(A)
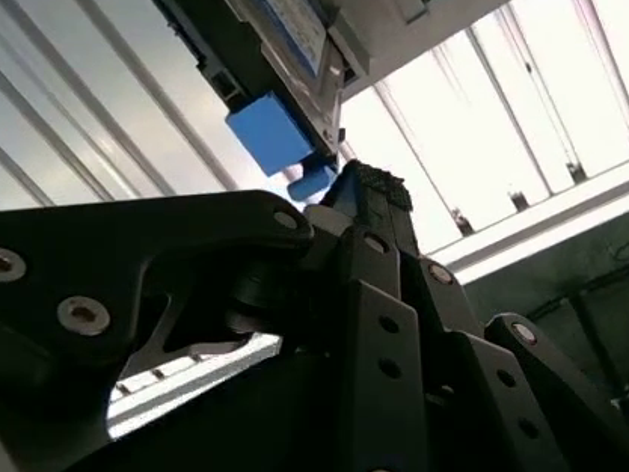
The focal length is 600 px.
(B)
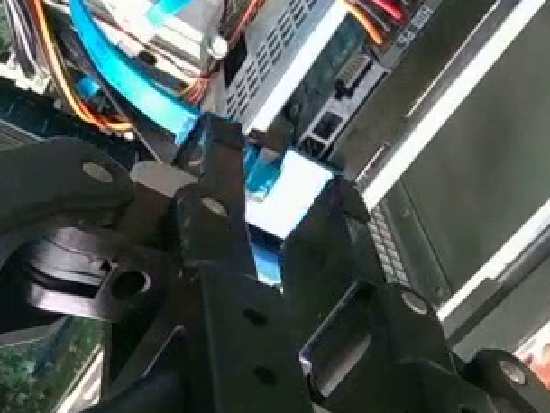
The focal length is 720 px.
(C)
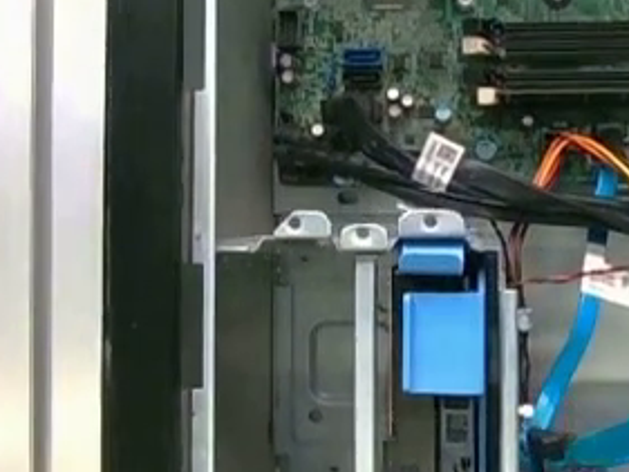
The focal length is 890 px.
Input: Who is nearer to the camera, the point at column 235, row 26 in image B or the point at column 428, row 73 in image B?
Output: point at column 428, row 73 in image B
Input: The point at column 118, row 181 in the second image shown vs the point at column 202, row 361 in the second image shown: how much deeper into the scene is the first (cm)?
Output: 2.9
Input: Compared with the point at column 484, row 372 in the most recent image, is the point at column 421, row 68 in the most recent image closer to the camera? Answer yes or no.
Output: no
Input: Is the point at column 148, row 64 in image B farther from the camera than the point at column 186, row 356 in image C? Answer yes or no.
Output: yes
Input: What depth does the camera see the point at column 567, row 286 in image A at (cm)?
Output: 141.5
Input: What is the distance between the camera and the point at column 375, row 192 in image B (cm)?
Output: 21.2
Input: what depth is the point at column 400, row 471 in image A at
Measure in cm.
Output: 6.7
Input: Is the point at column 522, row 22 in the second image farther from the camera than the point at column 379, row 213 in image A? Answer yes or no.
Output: yes
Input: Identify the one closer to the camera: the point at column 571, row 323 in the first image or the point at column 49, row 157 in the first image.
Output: point at column 49, row 157 in the first image
